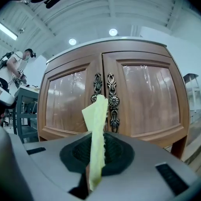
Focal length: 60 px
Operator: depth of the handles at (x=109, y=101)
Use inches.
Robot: 4.6 inches.
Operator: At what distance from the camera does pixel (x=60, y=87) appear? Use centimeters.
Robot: 16.6 centimeters.
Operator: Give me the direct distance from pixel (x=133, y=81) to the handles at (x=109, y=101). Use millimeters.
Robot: 74 millimeters.
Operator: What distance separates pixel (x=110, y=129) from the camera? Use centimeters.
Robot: 11.5 centimeters.
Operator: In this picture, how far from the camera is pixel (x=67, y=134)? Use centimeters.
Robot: 13.6 centimeters.
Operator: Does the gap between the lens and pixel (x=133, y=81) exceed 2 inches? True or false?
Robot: True.
